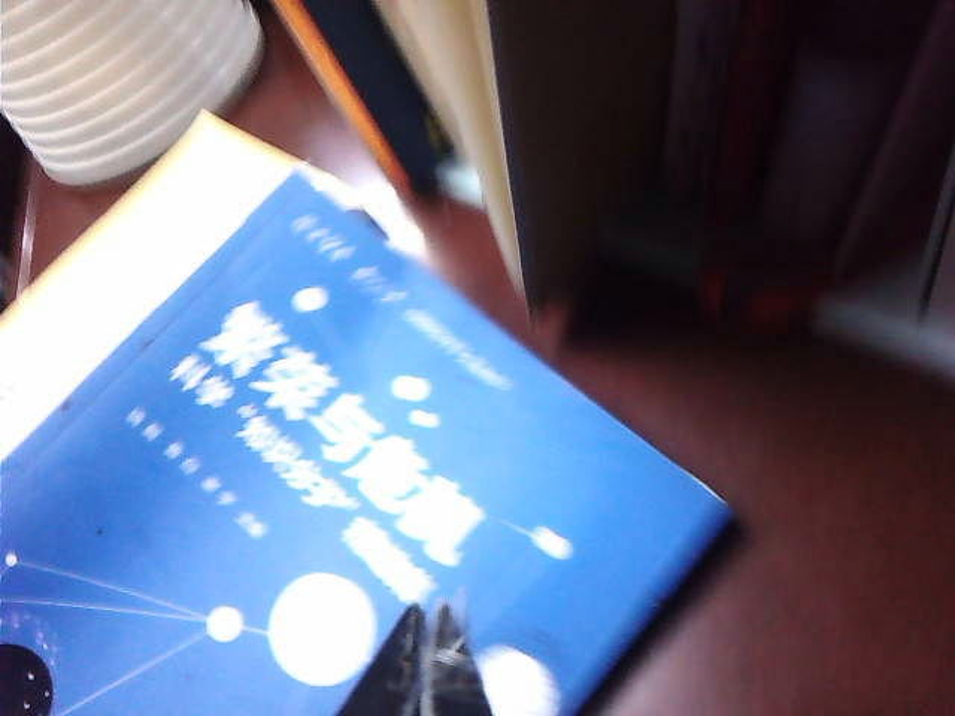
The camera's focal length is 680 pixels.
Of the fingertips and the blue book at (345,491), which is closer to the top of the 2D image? the blue book at (345,491)
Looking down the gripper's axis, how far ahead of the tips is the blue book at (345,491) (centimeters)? 10.0 centimeters
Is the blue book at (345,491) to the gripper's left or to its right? left
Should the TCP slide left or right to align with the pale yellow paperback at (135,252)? left
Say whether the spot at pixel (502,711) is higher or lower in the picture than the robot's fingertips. lower
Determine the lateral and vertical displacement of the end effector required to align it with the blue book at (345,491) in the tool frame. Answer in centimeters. left 3.8 centimeters, down 7.0 centimeters
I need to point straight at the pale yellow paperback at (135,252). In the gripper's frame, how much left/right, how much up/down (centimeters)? left 17.3 centimeters, down 5.3 centimeters
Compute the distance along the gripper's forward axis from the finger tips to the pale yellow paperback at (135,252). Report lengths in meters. 0.253 meters
